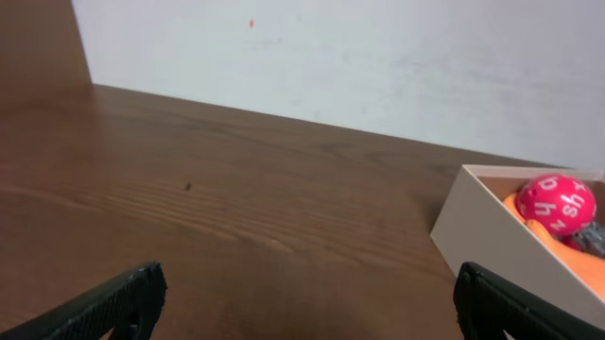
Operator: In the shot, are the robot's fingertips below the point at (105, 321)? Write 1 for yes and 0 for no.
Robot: 0
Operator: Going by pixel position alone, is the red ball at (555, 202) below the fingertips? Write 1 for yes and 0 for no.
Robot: 0
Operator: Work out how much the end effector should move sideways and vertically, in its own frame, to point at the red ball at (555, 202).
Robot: 24.7 centimetres to the right, then 8.8 centimetres down
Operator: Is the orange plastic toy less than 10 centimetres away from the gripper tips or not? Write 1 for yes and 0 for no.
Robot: 0
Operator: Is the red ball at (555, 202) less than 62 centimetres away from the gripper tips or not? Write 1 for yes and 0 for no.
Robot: 1
